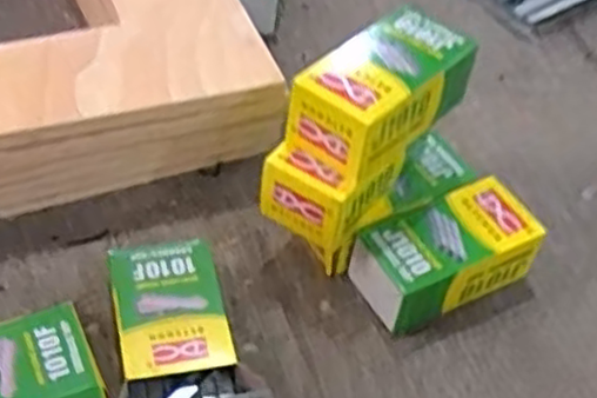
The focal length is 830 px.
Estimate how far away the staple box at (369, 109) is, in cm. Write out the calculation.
Opposite edges: (299, 155), (468, 36)
True span: about 13.9 cm
Span in pixels = sqrt((468 - 299)^2 + (155 - 36)^2) = 207 px
Depth = focal length * true span / span in pixels = 830 * 13.9 / 207 = 55.7 cm
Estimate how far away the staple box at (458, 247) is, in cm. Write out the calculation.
Opposite edges: (359, 296), (533, 215)
True span: about 13.9 cm
Span in pixels = sqrt((533 - 359)^2 + (296 - 215)^2) = 192 px
Depth = focal length * true span / span in pixels = 830 * 13.9 / 192 = 60.1 cm
